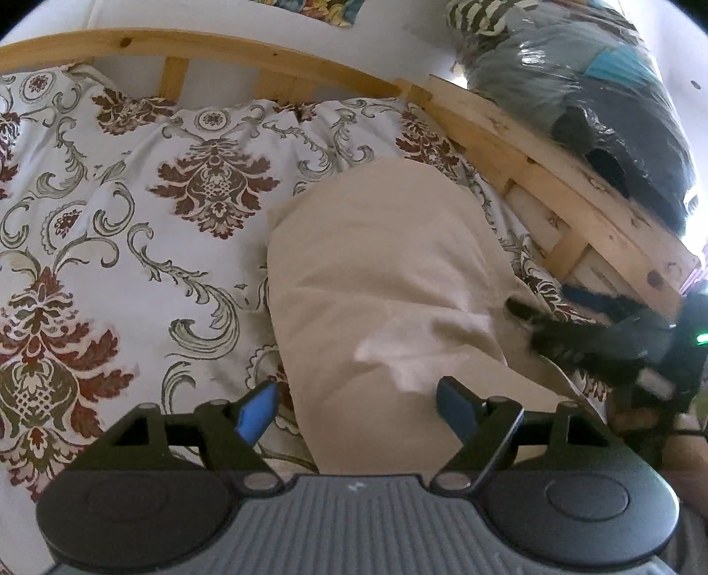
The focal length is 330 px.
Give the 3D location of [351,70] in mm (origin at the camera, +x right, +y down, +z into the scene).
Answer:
(-11, -477, 539)

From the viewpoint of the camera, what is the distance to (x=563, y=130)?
1.273 feet

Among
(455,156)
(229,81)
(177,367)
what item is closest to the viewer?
(177,367)

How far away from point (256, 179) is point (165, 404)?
0.298m

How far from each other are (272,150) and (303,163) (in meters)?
0.048

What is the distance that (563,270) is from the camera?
457 mm

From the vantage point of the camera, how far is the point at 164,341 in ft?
0.682

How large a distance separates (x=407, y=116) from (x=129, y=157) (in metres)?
0.461

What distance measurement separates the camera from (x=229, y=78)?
45.1cm

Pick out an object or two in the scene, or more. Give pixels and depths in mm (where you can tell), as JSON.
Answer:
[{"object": "floral bedspread", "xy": [133, 230], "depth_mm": 264}, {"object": "large beige garment", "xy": [381, 283]}, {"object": "pale wooden bed rail", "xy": [530, 168], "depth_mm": 476}]

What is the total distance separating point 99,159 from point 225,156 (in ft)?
0.577

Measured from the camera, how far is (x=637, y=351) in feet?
0.516

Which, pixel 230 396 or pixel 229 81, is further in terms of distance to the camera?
pixel 229 81

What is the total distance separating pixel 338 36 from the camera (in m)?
0.514

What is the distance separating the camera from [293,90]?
0.522 metres

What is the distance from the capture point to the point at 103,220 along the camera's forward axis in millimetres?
245

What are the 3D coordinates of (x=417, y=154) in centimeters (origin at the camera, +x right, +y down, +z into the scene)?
(10.0, -25.2, 49.6)

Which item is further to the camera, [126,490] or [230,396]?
[230,396]
